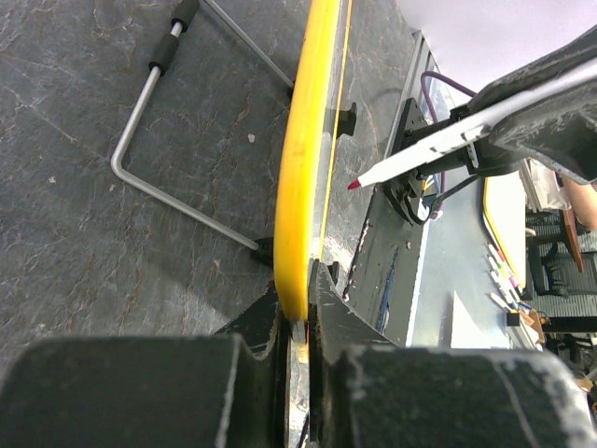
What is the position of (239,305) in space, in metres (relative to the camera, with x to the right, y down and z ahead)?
(-0.041, 0.051, 0.233)

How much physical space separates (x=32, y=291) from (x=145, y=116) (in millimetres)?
108

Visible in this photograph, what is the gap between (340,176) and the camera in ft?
1.17

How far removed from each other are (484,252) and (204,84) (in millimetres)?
646

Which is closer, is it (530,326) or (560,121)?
(560,121)

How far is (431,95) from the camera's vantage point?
0.63m

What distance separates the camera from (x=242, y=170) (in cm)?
25.7

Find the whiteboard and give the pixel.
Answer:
[303,140]

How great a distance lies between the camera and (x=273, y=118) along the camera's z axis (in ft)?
0.96

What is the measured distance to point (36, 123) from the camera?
0.16m

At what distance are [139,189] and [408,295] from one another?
31.8 cm

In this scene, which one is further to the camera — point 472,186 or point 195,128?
point 472,186

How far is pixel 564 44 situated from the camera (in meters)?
0.63

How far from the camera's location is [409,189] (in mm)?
452

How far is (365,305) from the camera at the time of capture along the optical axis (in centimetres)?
34.8

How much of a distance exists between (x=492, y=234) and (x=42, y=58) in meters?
0.78

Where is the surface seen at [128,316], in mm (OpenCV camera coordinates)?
(-87, 45, 179)

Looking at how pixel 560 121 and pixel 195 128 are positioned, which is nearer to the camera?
pixel 560 121
